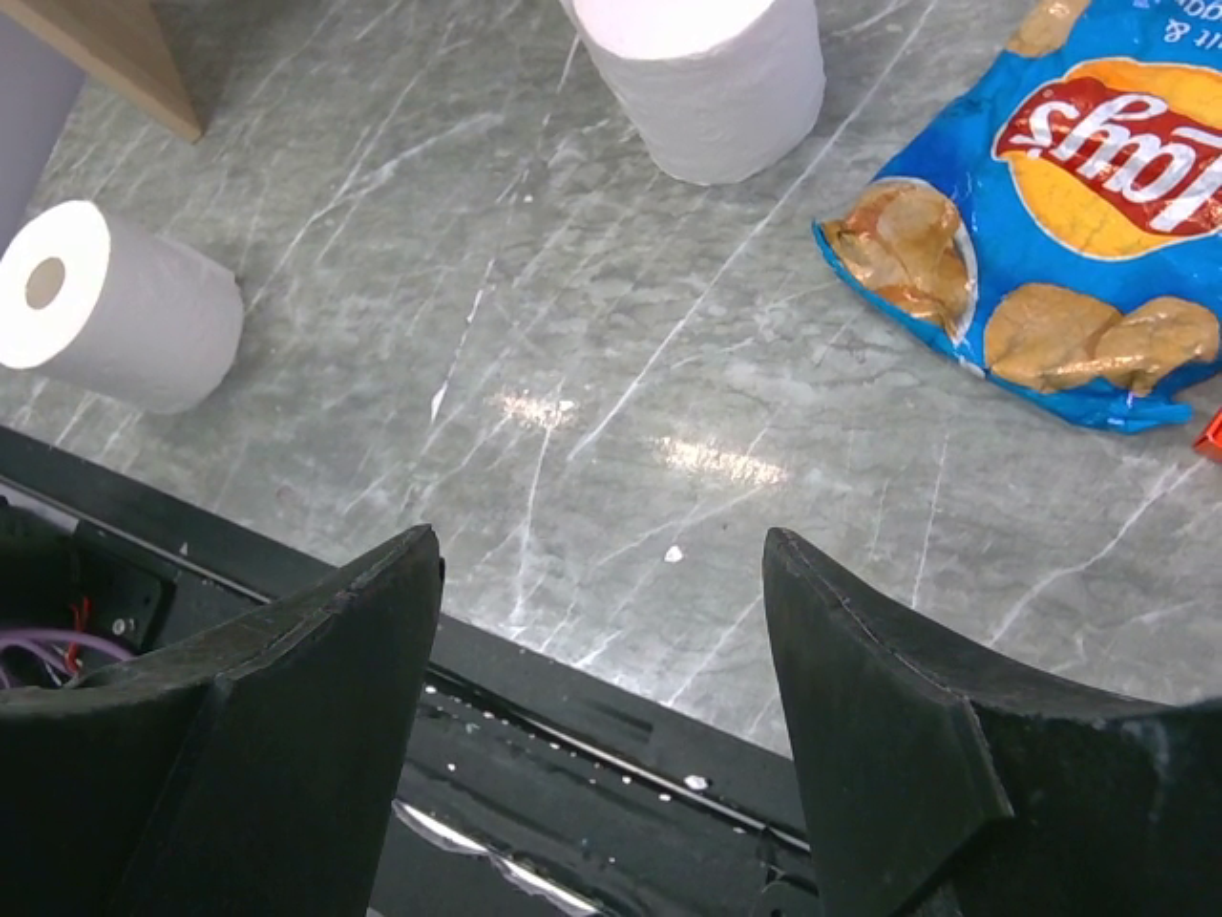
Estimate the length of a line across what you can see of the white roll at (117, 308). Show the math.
Real size: about 10.9 cm
Endpoints: (92, 391), (142, 230)
Size in the image = sqrt((142 - 92)^2 + (391 - 230)^2) = 169 px
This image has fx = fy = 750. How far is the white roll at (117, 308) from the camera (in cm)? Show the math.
Distance = focal length * real size / size in the image = 750 * 10.9 / 169 = 48.4 cm
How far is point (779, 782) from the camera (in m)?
0.35
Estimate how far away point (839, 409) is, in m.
0.37
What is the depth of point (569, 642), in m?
0.39
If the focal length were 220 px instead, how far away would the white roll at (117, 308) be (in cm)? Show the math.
Distance = focal length * real size / size in the image = 220 * 10.9 / 169 = 14.2 cm
